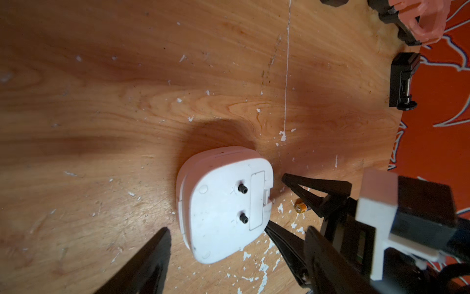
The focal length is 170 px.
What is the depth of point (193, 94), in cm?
14.4
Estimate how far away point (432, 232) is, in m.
0.118
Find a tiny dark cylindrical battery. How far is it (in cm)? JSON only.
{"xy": [301, 208], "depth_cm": 26.5}
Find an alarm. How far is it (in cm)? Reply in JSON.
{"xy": [223, 206], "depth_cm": 13.8}
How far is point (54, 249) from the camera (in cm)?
11.3
